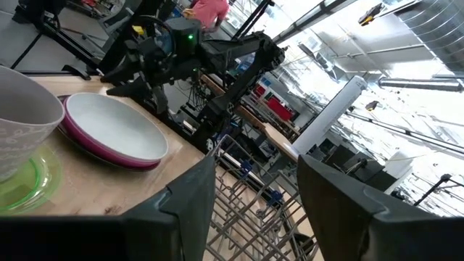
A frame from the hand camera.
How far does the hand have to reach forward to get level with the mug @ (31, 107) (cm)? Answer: 16.8 cm forward.
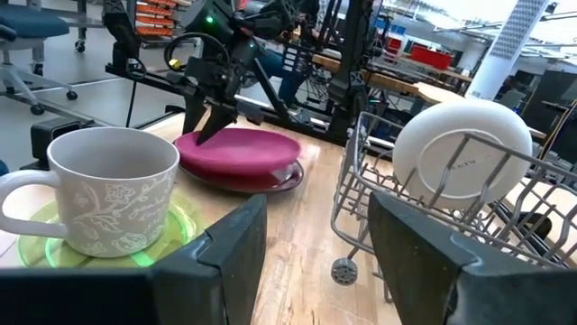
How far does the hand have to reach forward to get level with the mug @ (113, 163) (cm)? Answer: 18.8 cm forward.
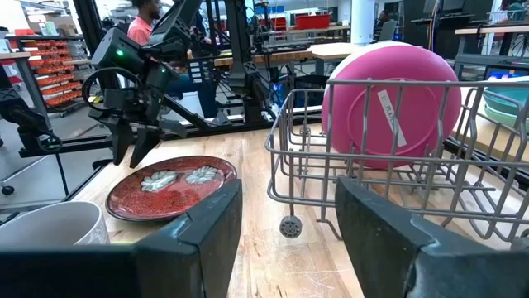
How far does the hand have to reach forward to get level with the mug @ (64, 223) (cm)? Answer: 14.4 cm forward.
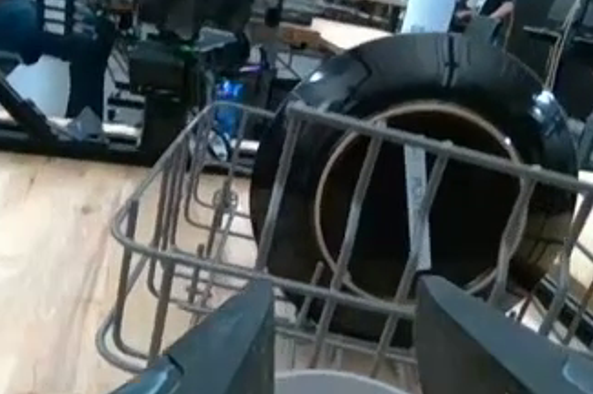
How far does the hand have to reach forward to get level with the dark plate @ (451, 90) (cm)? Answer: 28.3 cm forward.
